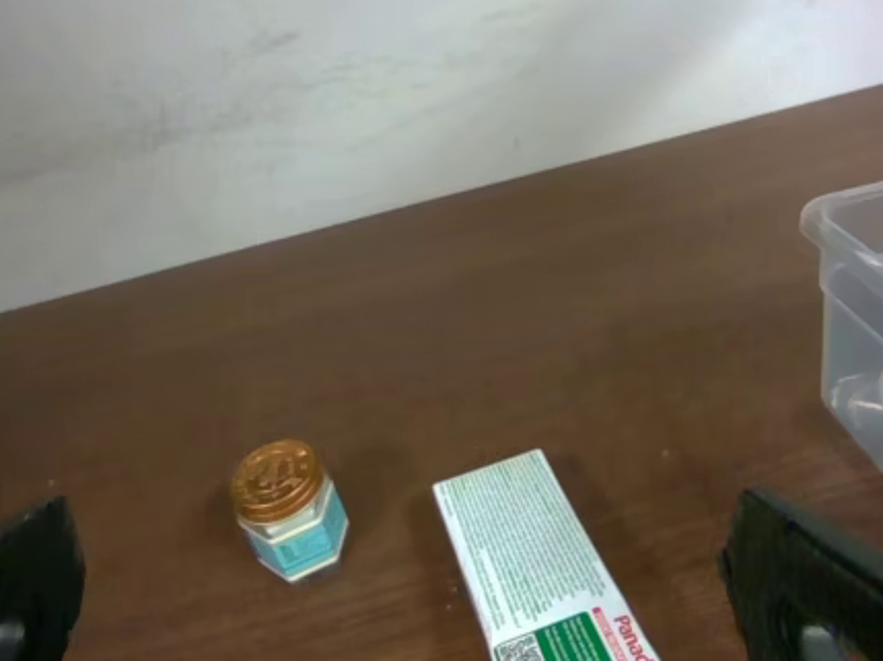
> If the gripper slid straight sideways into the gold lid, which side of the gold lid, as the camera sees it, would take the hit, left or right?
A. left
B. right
B.
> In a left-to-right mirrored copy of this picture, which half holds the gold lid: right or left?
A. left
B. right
B.
